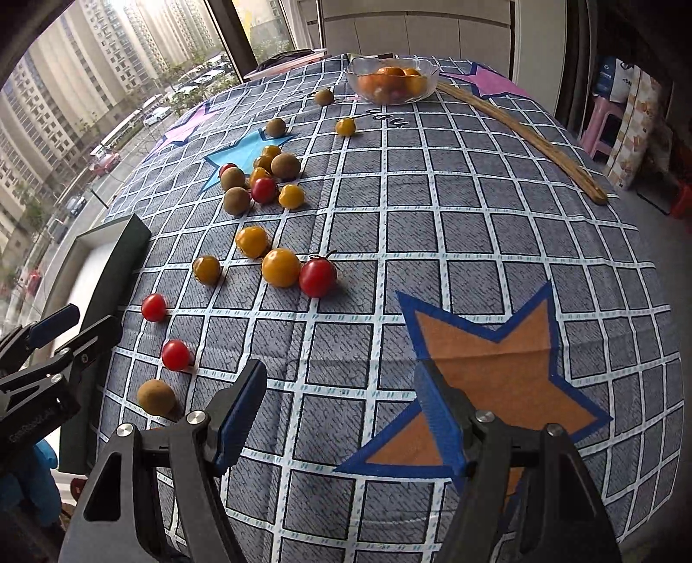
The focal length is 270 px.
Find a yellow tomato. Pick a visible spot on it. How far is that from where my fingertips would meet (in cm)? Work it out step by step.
Where the fingertips would meet: at (341, 369), depth ≈ 12.9 cm
Yellow tomato: at (280, 264), depth ≈ 15.9 cm
Ahead = object depth − fingertip depth = 15.9 − 12.9 = 3.0 cm
Right of the fingertips ≈ -3.7 cm
Down from the fingertips ≈ -5.5 cm
Distance = √(ahead² + right² + down²) = √(3.0² + (-3.7)² + (-5.5)²) = 7.3 cm
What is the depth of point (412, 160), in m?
0.21
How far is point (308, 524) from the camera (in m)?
0.10
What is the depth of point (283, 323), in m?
0.16
